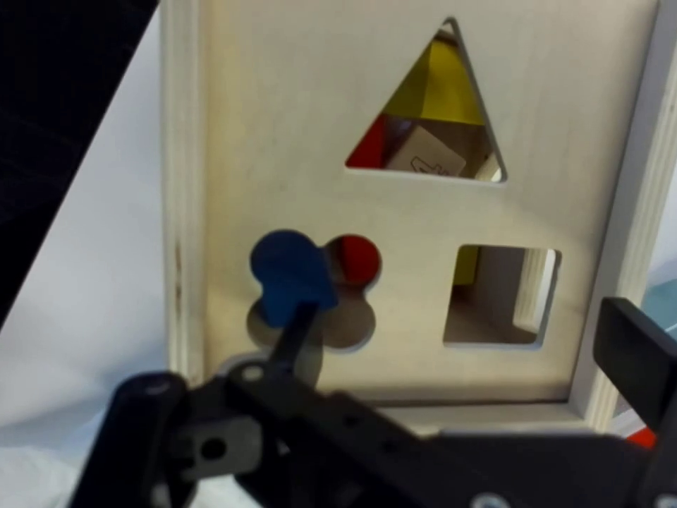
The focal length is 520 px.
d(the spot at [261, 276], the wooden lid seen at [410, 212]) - 47 mm
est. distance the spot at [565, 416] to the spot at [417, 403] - 50 mm
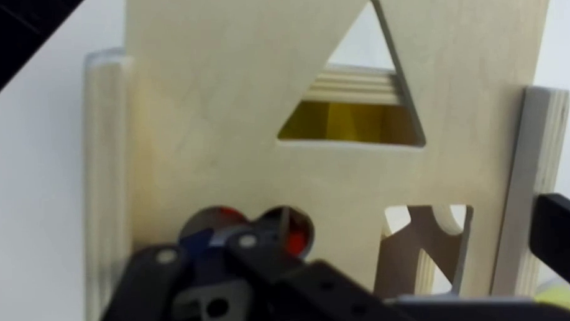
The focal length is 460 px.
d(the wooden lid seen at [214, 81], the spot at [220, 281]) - 52 mm
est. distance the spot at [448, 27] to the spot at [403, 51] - 17 mm
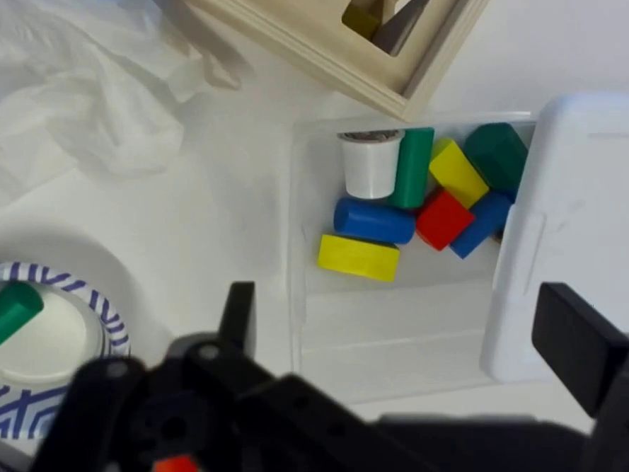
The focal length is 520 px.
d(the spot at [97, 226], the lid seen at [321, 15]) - 235 mm
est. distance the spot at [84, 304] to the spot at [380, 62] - 289 mm
